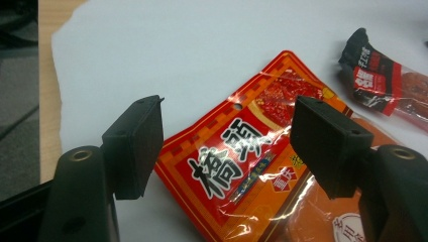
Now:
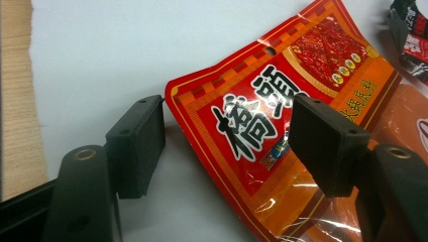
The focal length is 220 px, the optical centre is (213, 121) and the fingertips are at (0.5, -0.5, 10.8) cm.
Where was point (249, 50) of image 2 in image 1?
[220, 109]
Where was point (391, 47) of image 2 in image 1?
[346, 86]
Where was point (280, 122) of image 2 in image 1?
[245, 164]
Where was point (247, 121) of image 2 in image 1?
[218, 167]
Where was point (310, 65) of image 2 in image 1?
[271, 113]
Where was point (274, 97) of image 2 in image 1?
[240, 144]
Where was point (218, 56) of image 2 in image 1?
[194, 118]
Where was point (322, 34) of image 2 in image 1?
[282, 85]
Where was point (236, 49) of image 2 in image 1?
[210, 109]
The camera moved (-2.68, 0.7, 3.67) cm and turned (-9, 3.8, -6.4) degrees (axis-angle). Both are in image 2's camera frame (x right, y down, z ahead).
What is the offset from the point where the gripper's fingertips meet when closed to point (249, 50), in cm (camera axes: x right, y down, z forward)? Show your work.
Match in image 1: (220, 109)
Lens distortion: small
Without the rotation = (220, 109) rotated by (9, -3.8, 6.4) degrees = (209, 74)
Disparity in x = 209 - 249 = -40 px
Pixels from centre = 209 - 213 = -4 px
Depth = (focal length × move right - pixels from centre × move ahead) / disparity = (220 × (-2.68) - (-4) × 3.67) / (-40) = (-589.6 - (-14.68)) / (-40) = -574.92 / (-40) = 14.4 cm
Right of the camera = (x - centre x) × depth / focal length = (249 - 213) × 14.4 / 220 = 2.4 cm
Down from the camera = (y - centre y) × depth / focal length = (50 - 121) × 14.4 / 220 = -4.6 cm
Offset = (right, down, depth) - fingertips = (2.4, -4.6, 14.4) - (0.5, -0.5, 10.8) = (1.9, -4.1, 3.6) cm
Between the fingers? no
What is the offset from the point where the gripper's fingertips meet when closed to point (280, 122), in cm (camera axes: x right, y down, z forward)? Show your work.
Match in image 1: (245, 164)
Lens distortion: small
Without the rotation = (245, 164) rotated by (9, -3.8, 6.4) degrees = (227, 131)
Disparity in x = 227 - 280 = -53 px
Pixels from centre = 227 - 213 = 14 px
Depth = (focal length × move right - pixels from centre × move ahead) / disparity = (220 × (-2.68) - 14 × 3.67) / (-53) = (-589.6 - 51.38) / (-53) = -640.98 / (-53) = 12.1 cm
Right of the camera = (x - centre x) × depth / focal length = (280 - 213) × 12.1 / 220 = 3.7 cm
Down from the camera = (y - centre y) × depth / focal length = (122 - 121) × 12.1 / 220 = 0.1 cm
Offset = (right, down, depth) - fingertips = (3.7, 0.1, 12.1) - (0.5, -0.5, 10.8) = (3.2, 0.6, 1.3) cm
Between the fingers? maybe
